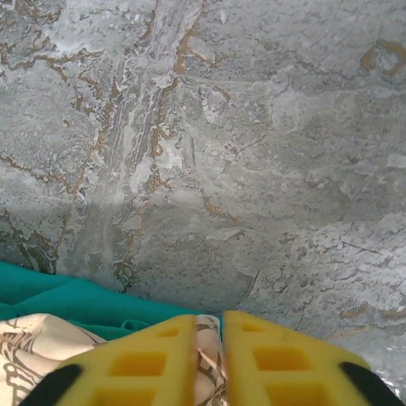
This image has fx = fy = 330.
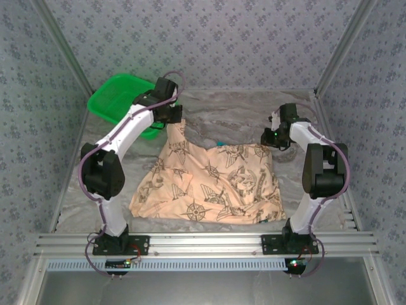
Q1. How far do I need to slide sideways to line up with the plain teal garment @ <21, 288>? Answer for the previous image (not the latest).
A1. 4 inches to the left.

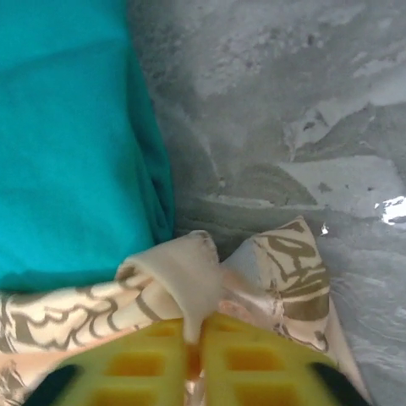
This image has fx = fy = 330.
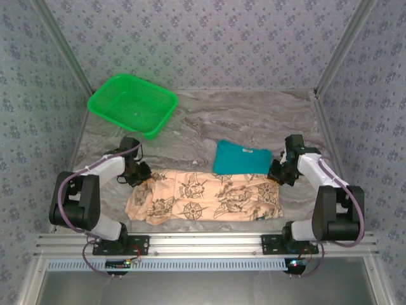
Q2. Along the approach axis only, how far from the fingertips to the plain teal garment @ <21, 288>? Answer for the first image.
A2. 2 inches.

